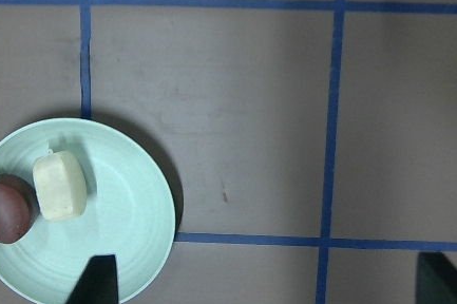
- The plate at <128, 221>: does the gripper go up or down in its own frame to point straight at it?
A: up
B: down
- B
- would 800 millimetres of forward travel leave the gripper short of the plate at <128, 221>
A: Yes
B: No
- B
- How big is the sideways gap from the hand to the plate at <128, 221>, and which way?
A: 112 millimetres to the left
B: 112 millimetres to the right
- A
